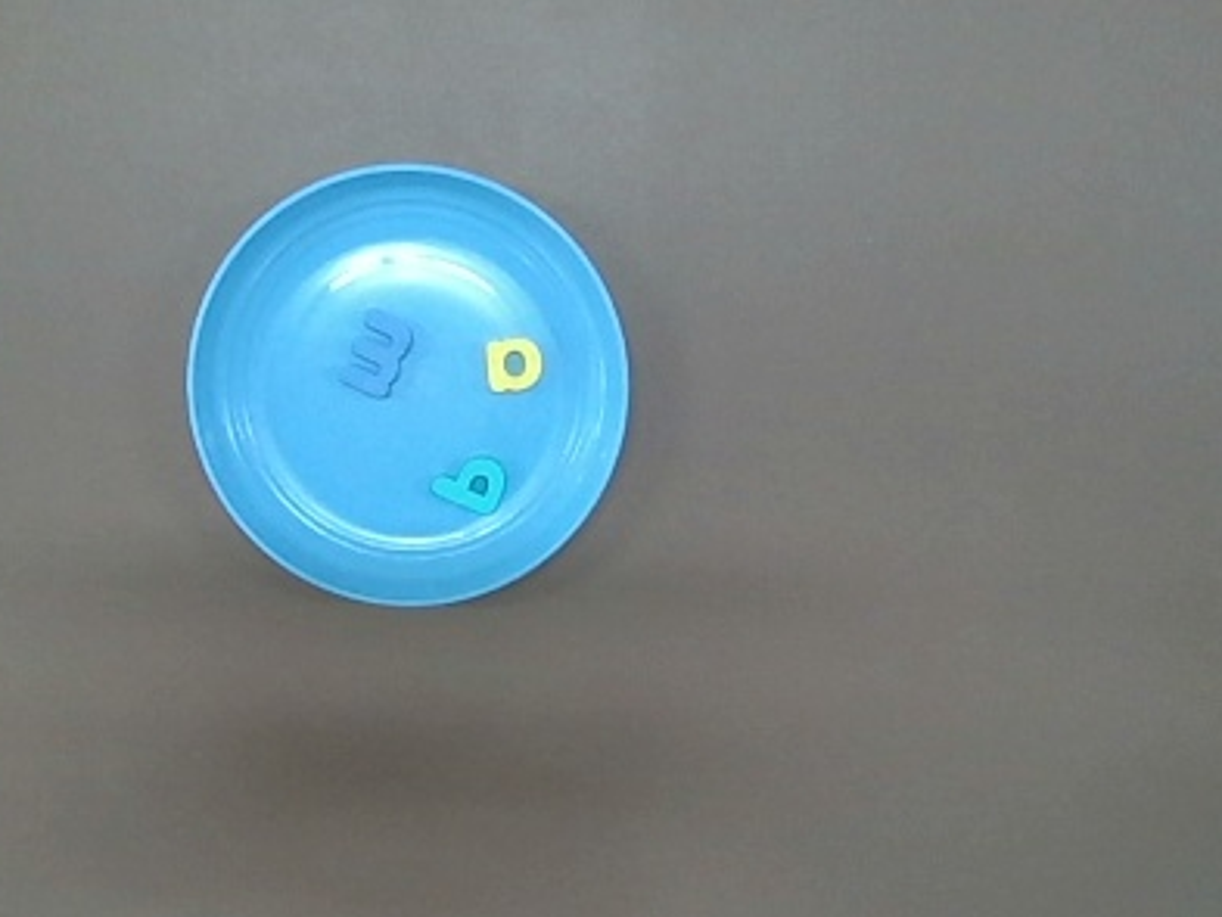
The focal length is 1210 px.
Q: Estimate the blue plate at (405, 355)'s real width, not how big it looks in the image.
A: Maybe 19.5 cm.
